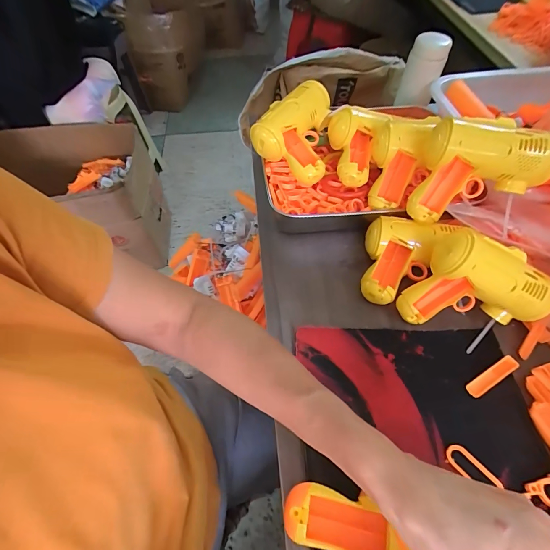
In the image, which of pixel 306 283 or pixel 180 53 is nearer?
pixel 306 283

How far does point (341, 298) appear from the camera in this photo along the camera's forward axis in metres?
0.41

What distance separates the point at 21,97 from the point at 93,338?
1.33 metres

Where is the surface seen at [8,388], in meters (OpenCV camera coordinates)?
(-0.130, 0.055, 0.154)

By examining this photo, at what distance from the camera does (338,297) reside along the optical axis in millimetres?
417

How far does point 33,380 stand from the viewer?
6.52 inches

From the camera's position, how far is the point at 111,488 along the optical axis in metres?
0.21

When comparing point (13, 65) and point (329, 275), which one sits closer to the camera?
point (329, 275)

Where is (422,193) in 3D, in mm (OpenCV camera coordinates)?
(178, -99, 403)

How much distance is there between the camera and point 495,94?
0.61m

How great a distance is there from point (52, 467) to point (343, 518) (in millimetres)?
226

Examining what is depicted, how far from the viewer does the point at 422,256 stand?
1.369 feet

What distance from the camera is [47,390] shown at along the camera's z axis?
0.17 metres

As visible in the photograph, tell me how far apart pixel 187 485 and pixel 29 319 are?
227 millimetres

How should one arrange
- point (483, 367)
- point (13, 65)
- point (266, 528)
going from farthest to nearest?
1. point (13, 65)
2. point (266, 528)
3. point (483, 367)

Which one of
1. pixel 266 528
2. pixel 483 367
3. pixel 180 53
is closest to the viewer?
pixel 483 367

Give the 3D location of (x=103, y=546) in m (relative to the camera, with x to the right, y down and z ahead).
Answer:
(-0.105, 0.165, 0.197)

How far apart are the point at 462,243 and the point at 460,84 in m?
0.40

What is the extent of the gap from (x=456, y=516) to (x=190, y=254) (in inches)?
23.57

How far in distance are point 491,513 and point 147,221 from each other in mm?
1213

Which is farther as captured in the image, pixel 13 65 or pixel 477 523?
pixel 13 65

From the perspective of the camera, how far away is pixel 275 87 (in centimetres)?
94.4

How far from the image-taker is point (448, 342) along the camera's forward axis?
38.3 cm
